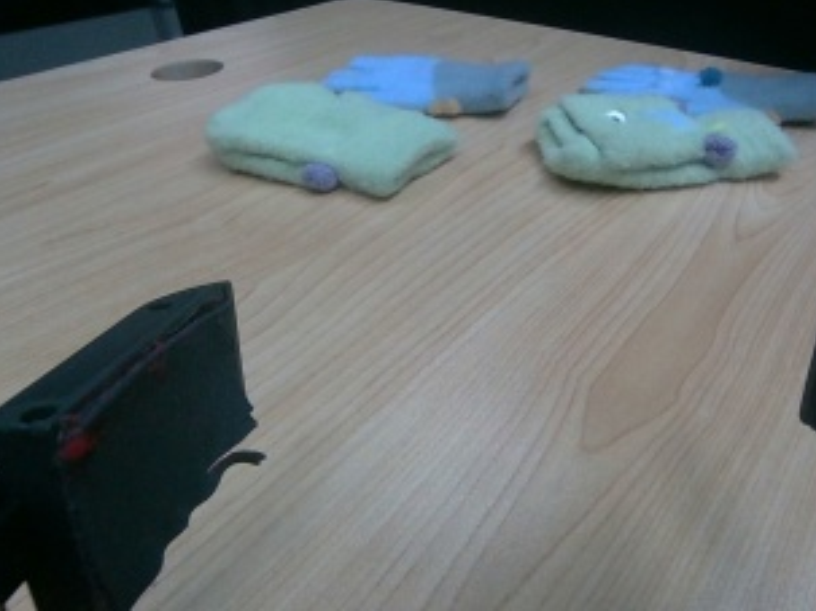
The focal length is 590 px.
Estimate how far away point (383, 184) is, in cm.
26.1
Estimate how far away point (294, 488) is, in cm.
14.7
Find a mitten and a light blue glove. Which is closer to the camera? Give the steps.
Mitten: pixel (324, 141), depth ≈ 27.6 cm
Light blue glove: pixel (443, 87), depth ≈ 34.9 cm
Depths: 27.6 < 34.9
Closer to the camera: mitten
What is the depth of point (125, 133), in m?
0.330
